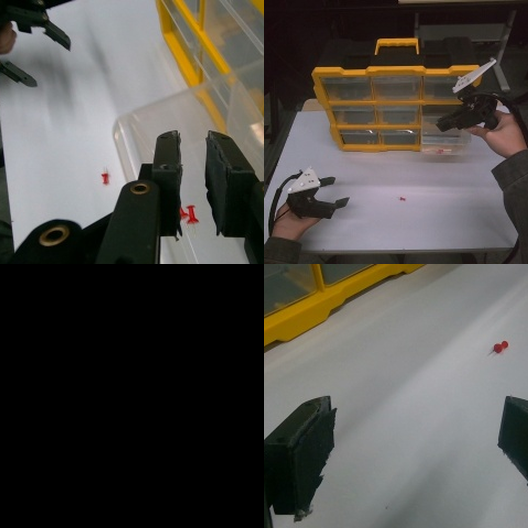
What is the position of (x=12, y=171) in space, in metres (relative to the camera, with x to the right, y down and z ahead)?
(-0.169, 0.058, 0.376)

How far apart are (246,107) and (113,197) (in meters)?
0.229

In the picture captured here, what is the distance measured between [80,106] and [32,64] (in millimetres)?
147

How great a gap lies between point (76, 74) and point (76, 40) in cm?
8.6

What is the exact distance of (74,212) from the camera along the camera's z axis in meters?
0.325

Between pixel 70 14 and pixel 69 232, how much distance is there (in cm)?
54.2

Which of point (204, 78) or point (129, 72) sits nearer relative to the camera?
point (204, 78)

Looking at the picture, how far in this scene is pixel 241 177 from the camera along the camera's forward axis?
0.229 feet

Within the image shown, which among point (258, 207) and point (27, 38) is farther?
point (27, 38)

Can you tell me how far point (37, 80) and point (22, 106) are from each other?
5.7 cm

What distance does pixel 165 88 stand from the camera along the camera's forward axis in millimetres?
383

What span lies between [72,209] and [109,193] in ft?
0.171

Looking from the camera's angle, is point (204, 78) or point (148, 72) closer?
point (204, 78)

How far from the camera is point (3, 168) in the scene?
50.4cm

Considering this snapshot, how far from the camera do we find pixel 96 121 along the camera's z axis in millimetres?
385

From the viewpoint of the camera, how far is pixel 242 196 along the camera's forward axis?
7.1cm

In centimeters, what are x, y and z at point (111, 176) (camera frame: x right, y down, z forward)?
(-2.7, 6.0, 33.6)

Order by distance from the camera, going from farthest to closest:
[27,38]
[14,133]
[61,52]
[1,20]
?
1. [27,38]
2. [61,52]
3. [14,133]
4. [1,20]

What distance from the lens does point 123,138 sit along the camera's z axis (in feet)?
0.448

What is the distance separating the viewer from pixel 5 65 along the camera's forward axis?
1.084ft

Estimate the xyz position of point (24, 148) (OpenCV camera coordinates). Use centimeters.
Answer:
(-15.9, 2.5, 39.1)

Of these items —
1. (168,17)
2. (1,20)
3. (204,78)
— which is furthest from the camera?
(168,17)

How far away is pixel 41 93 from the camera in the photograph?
0.437 m
